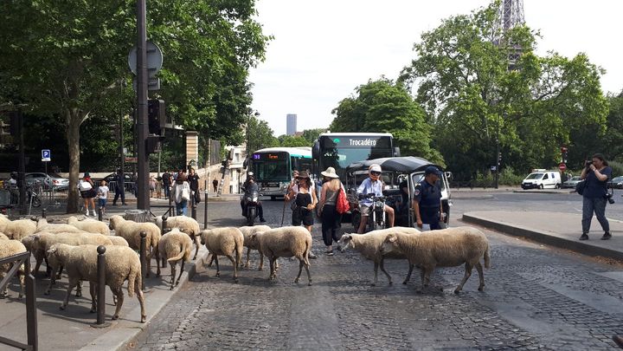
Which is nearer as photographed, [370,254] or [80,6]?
[370,254]

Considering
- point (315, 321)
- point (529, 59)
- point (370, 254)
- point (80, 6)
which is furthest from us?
point (529, 59)

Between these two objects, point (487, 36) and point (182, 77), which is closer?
point (182, 77)

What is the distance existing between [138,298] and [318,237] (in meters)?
8.95

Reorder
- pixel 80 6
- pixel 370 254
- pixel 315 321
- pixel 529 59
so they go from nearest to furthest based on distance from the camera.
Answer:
pixel 315 321 → pixel 370 254 → pixel 80 6 → pixel 529 59

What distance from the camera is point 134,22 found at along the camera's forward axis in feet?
60.5

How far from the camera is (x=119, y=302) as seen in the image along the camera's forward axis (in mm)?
6902

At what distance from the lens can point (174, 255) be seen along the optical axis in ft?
30.0

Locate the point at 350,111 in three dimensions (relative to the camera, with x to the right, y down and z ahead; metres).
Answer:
(4.69, -7.63, 70.88)

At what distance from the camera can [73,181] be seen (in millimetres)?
23000

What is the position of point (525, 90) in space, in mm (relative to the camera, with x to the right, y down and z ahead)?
(20821, -8244, 57844)

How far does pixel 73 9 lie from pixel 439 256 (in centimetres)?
1552

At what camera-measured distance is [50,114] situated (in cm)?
2527

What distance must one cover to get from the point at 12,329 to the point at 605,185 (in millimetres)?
11298

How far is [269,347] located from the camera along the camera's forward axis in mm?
5914

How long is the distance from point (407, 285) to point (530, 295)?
1774mm

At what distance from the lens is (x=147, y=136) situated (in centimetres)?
1217

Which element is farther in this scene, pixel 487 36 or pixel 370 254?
pixel 487 36

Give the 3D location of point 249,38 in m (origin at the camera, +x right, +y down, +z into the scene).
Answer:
(-2.86, -6.33, 27.55)

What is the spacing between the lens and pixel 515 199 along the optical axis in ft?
118

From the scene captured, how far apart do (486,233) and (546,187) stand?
152 ft

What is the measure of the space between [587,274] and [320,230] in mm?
8546

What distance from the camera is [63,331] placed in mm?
6305
